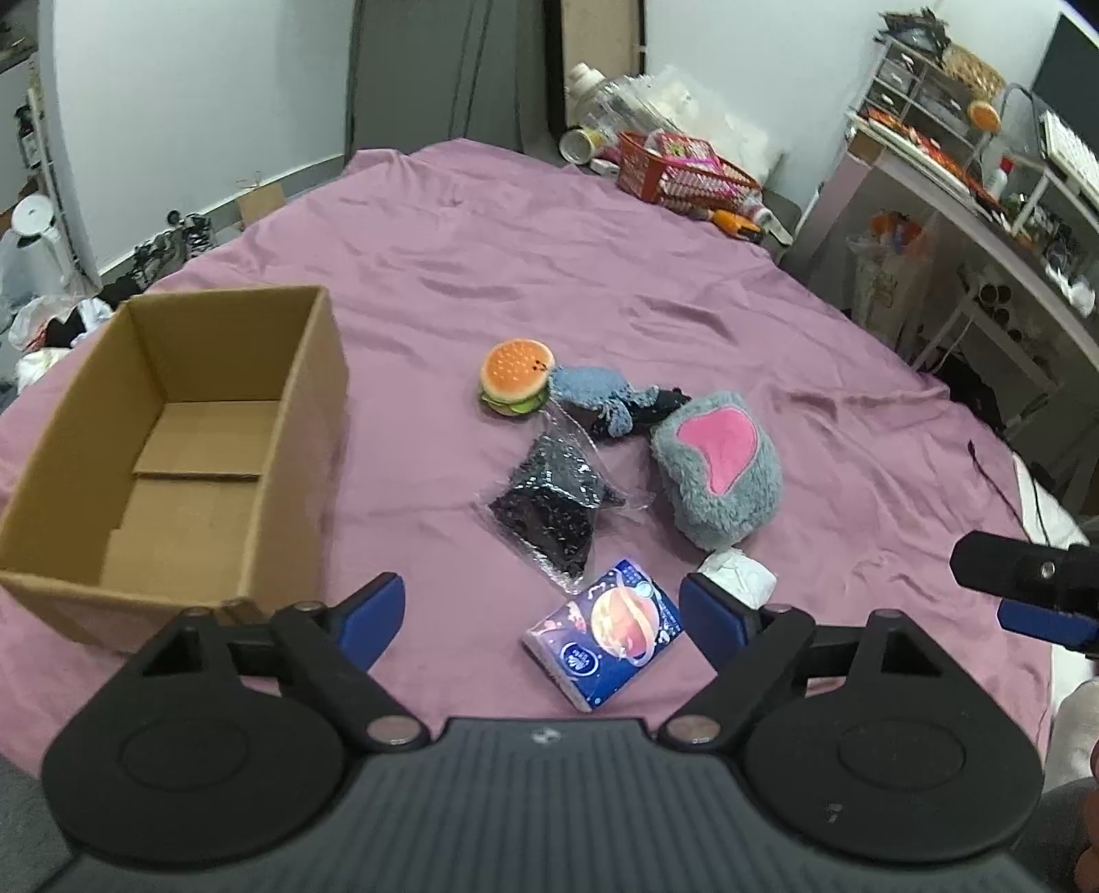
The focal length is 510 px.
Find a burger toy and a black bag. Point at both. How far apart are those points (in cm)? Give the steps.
Burger toy: at (516, 376), depth ≈ 32.8 cm
Black bag: at (549, 501), depth ≈ 27.1 cm
Gap in the image plane ≈ 7.8 cm
Depth gap = 32.8 − 27.1 = 5.7 cm
Distance = √(gap in the image plane² + depth gap²) = √(7.8² + 5.7²) = 9.7 cm
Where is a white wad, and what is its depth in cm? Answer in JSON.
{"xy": [739, 573], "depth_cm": 26.1}
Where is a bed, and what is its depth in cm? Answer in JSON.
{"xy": [618, 274], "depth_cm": 47.0}
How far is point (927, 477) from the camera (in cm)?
39.7
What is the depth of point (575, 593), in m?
0.268
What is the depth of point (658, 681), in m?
0.243
